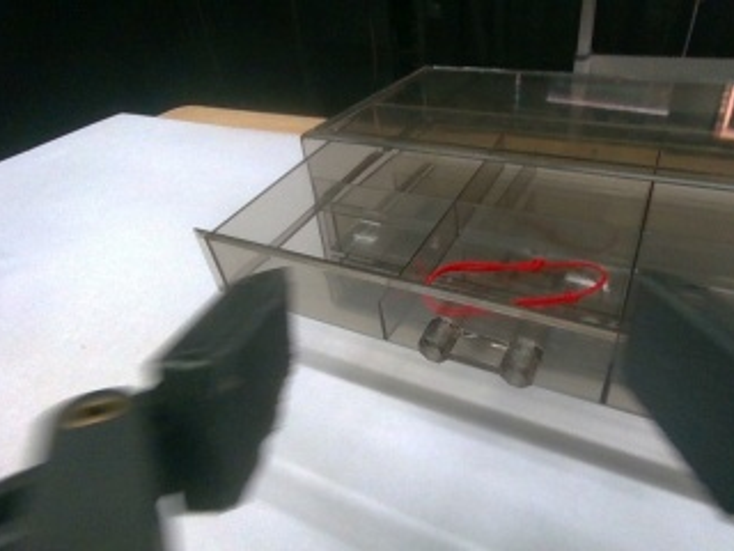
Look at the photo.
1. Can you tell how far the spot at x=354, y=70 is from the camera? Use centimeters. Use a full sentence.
The z-distance from the camera to the spot at x=354, y=70 is 154.6 cm.
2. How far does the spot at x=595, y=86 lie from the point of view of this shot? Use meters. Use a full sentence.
The spot at x=595, y=86 is at a depth of 0.266 m.
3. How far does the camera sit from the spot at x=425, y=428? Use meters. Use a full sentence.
The camera is separated from the spot at x=425, y=428 by 0.220 m.
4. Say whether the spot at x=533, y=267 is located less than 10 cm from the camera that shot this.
No.
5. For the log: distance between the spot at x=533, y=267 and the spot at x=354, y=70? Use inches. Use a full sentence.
The distance of the spot at x=533, y=267 from the spot at x=354, y=70 is about 58.6 in.
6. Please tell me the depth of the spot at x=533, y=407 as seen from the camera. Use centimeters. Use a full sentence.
The distance from the camera to the spot at x=533, y=407 is 21.9 cm.
